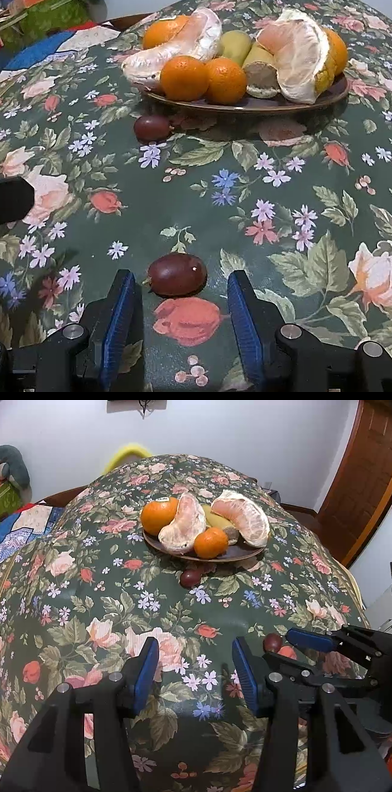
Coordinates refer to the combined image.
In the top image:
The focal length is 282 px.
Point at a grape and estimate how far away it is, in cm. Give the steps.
Position in the image: (177, 268)
Endpoints: (148, 277), (207, 273)
Apparent size = √((207 - 148)² + (277 - 273)²) = 59 px
Real size ≈ 2.7 cm
Distance from the camera = focal length · real size / apparent size = 282 · 2.7 / 59 = 12.9 cm
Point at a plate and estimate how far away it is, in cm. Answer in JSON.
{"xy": [333, 98], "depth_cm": 17.0}
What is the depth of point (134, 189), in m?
0.17
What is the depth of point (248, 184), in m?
0.16
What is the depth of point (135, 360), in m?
0.10
